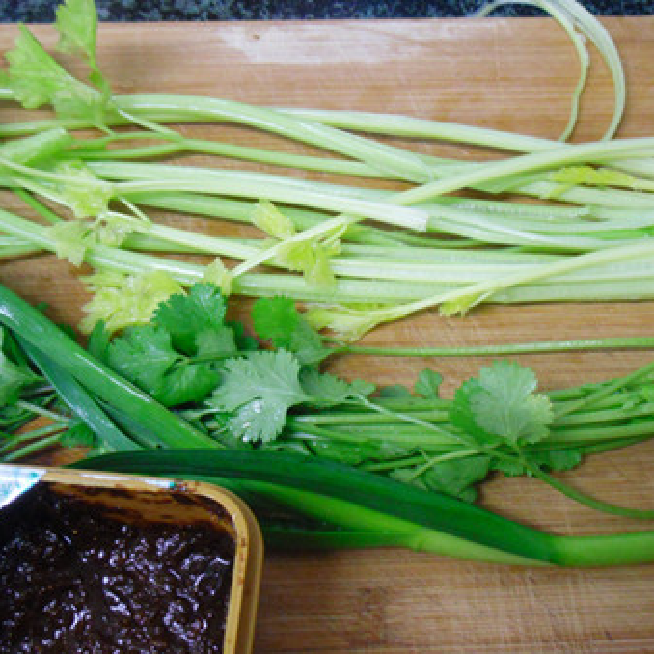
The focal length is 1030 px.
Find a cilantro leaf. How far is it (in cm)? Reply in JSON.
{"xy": [159, 367], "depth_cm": 29.7}
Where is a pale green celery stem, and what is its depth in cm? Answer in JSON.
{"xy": [546, 143], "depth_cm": 34.2}
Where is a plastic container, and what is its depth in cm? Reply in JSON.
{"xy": [130, 504], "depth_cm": 26.0}
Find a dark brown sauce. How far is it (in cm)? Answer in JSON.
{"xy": [76, 616], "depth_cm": 25.4}
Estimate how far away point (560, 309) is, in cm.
33.6
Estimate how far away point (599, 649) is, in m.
0.30
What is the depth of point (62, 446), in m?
0.32
